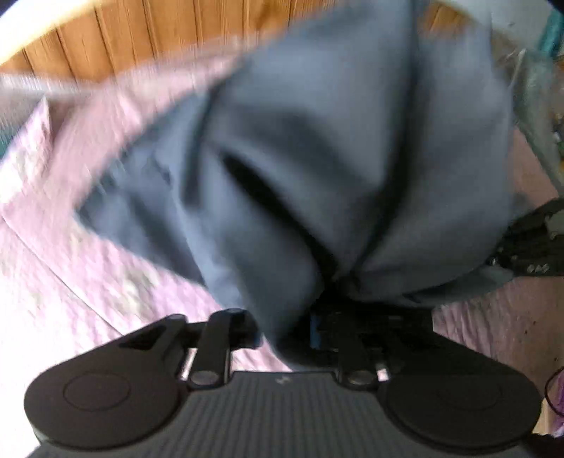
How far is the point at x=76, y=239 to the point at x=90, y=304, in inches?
3.5
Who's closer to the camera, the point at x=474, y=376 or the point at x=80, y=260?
point at x=474, y=376
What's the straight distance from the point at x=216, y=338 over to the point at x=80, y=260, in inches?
10.8
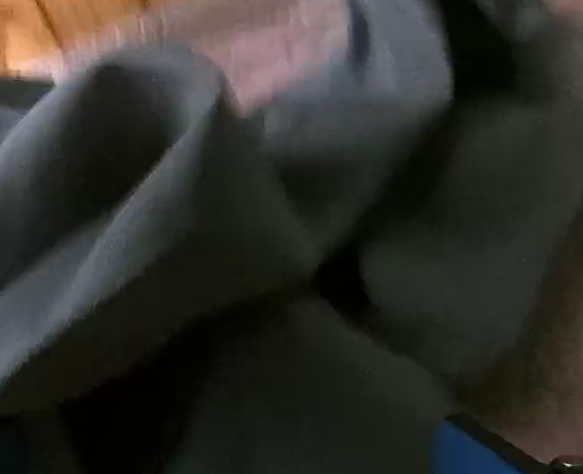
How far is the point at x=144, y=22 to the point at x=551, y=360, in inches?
19.8
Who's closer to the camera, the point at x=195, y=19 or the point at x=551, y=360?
point at x=551, y=360
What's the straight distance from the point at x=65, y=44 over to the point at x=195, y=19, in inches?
5.4
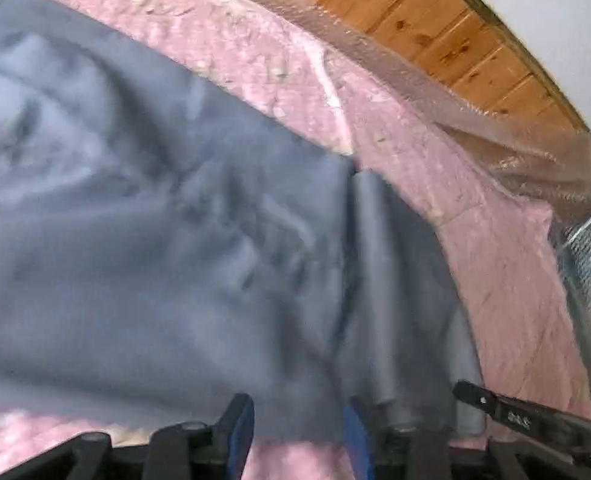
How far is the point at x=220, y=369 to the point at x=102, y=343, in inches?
3.1
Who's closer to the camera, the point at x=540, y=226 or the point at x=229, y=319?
point at x=229, y=319
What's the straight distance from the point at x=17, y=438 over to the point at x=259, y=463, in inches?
5.9
